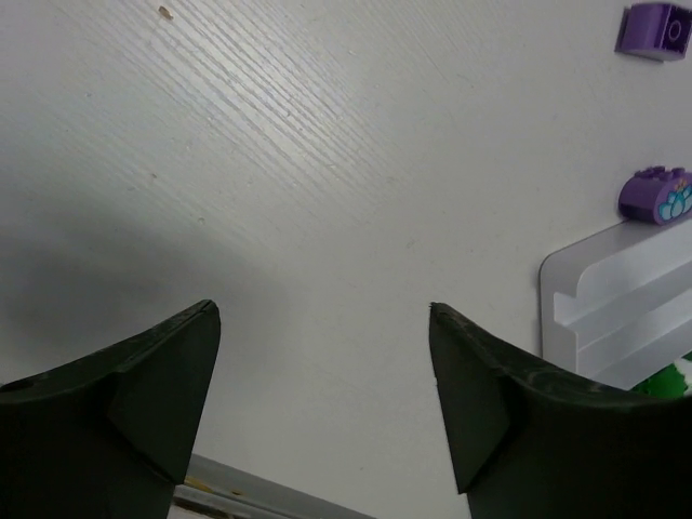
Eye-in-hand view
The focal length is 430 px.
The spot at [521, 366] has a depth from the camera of 88 mm.
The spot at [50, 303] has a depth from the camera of 222 mm.
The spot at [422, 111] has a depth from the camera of 277 mm.
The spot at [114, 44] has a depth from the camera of 201 mm.
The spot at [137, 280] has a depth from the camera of 237 mm.
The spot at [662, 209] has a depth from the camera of 359 mm.
